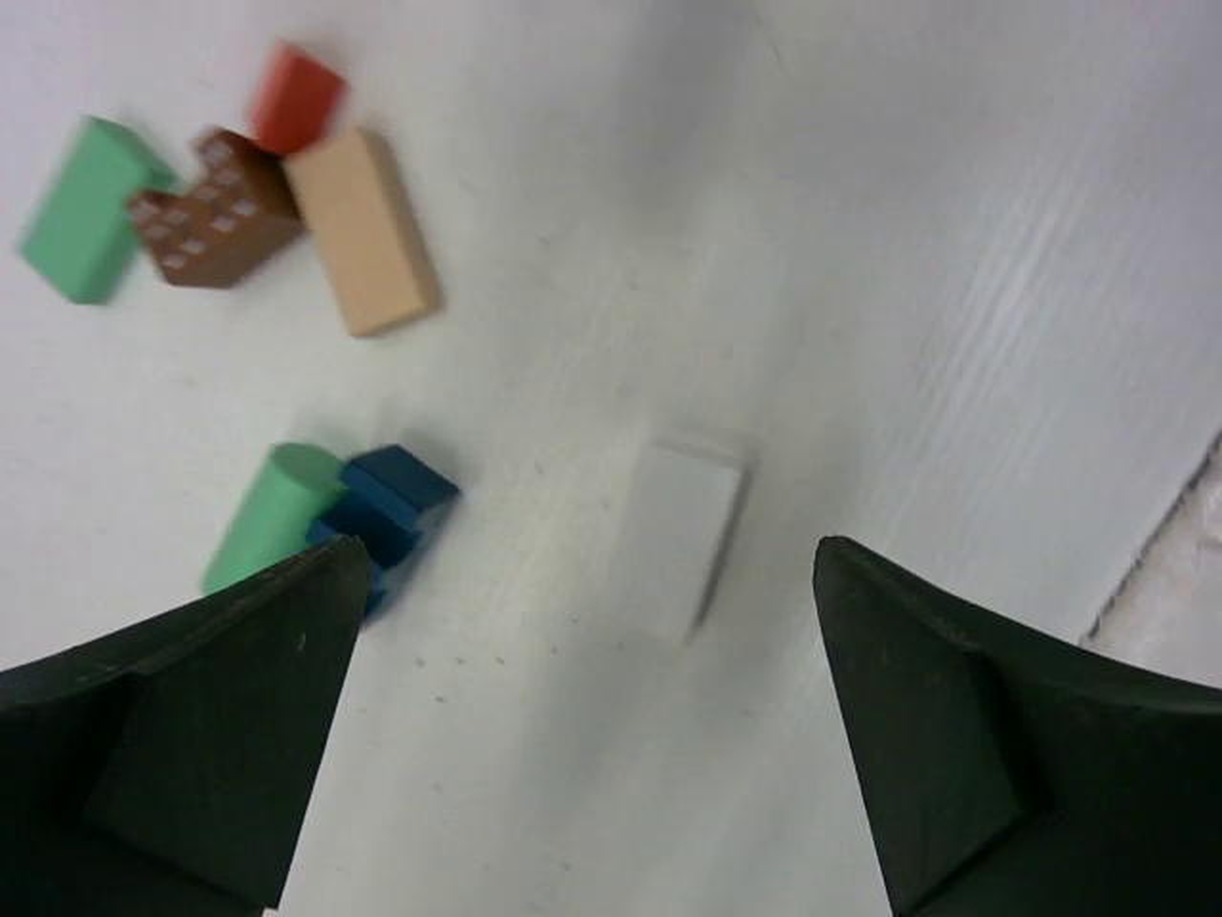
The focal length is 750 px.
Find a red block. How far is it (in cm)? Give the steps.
Location: (298, 94)
Endpoints: (269, 151), (314, 60)
Size in pixels = √((314 - 269)² + (151 - 60)²) = 102 px
Actual size ≈ 3.1 cm
Distance = focal length · actual size / size in pixels = 750 · 3.1 / 102 = 22.8 cm
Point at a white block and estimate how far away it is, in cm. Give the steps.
Location: (680, 507)
Endpoints: (647, 630), (696, 454)
Size in pixels = √((696 - 647)² + (630 - 454)²) = 183 px
Actual size ≈ 6.3 cm
Distance = focal length · actual size / size in pixels = 750 · 6.3 / 183 = 25.8 cm
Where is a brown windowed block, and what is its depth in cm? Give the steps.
Location: (210, 234)
Endpoints: (153, 261), (280, 162)
Size in pixels = √((280 - 153)² + (261 - 162)²) = 161 px
Actual size ≈ 5.2 cm
Distance = focal length · actual size / size in pixels = 750 · 5.2 / 161 = 24.2 cm
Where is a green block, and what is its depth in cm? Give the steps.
Location: (79, 243)
Endpoints: (54, 285), (136, 138)
Size in pixels = √((136 - 54)² + (285 - 138)²) = 168 px
Actual size ≈ 6.1 cm
Distance = focal length · actual size / size in pixels = 750 · 6.1 / 168 = 27.2 cm
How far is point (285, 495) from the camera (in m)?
0.245
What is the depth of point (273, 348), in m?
0.268
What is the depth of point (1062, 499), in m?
0.224
